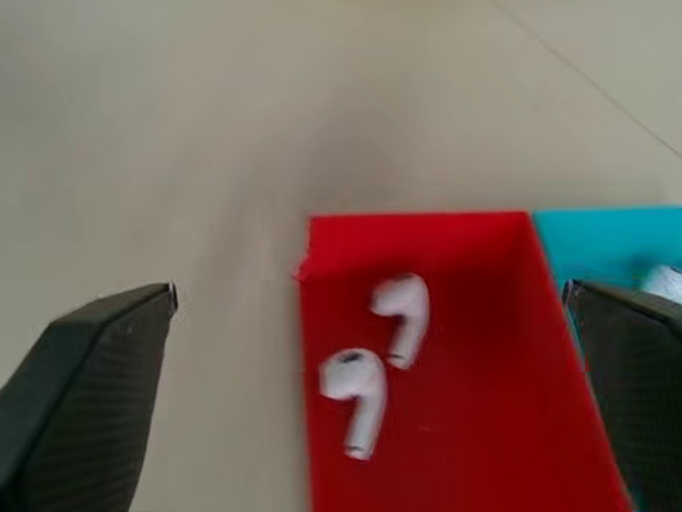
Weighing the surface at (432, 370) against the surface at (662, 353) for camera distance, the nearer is the surface at (662, 353).
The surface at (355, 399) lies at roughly 0.222 m from the camera.
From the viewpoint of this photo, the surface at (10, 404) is 0.061 m away.
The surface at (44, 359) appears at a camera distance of 0.067 m.
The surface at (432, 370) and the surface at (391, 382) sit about 0.017 m from each other.
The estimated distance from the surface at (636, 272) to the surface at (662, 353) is 0.224 m.
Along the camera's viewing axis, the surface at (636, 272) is 0.273 m out.
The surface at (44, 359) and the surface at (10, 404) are 0.007 m apart.
